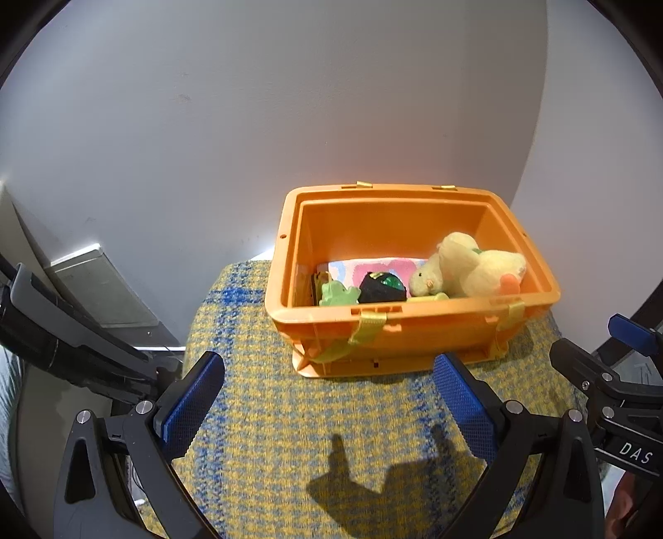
Prompt: Depth reading at the point at (159, 270)? Give it in inches. Digits only.
Response: 20.6

Prompt: Measure the straight-line distance from the point at (205, 410) to the point at (341, 156). Give it in inches. Digits only.
Response: 13.4

Prompt: The point at (306, 196) and the point at (358, 258): how much farther off is the second one? Give it in inches. Digits only.
Response: 2.5

Prompt: Which has the larger distance to the camera, the point at (267, 109) or the point at (341, 156)?
Response: point at (341, 156)

Prompt: Estimate the distance from the camera to the point at (205, 410). Give it in inches. Digits only.
Response: 3.5

Prompt: depth from camera for the point at (467, 244)
Give it in inches. Digits only.
Response: 9.8

